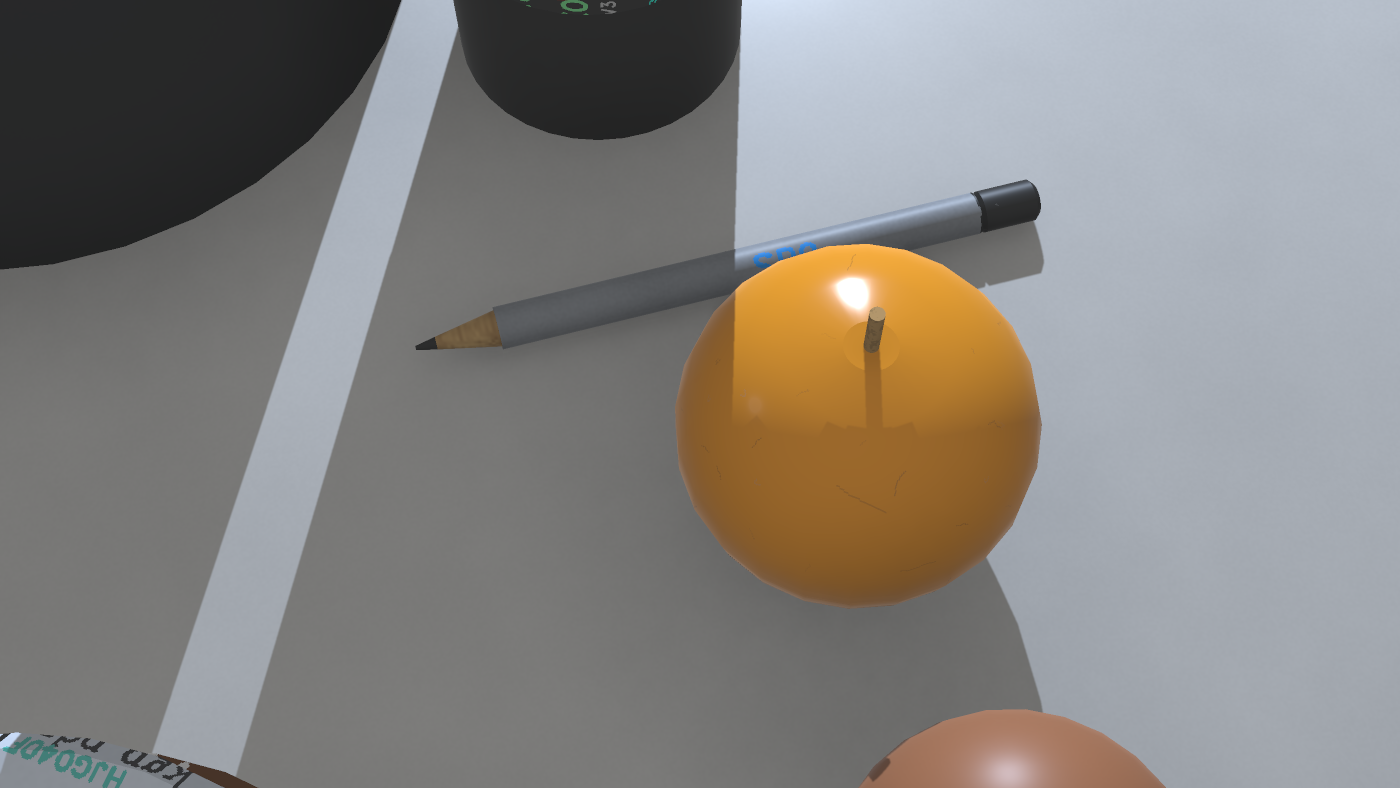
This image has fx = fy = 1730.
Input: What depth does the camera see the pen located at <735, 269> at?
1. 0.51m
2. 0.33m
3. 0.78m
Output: 2.
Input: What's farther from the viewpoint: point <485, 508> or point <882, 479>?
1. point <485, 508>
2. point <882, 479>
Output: 1.
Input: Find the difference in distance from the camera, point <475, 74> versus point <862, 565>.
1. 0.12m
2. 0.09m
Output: 2.
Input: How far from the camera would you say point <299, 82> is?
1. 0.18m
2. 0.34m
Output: 2.
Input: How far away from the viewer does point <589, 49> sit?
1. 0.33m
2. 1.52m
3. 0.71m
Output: 1.
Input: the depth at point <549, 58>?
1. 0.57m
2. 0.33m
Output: 2.
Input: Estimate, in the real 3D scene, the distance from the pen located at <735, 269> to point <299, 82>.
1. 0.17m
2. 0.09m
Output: 2.
